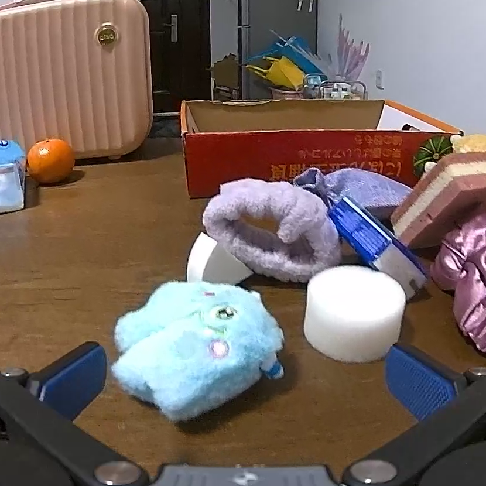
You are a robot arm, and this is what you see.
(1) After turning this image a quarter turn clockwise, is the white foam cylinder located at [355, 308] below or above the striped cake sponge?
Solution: Above
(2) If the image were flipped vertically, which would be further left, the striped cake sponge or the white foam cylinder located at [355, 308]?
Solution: The white foam cylinder
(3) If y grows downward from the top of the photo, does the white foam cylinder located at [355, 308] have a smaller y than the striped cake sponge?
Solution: No
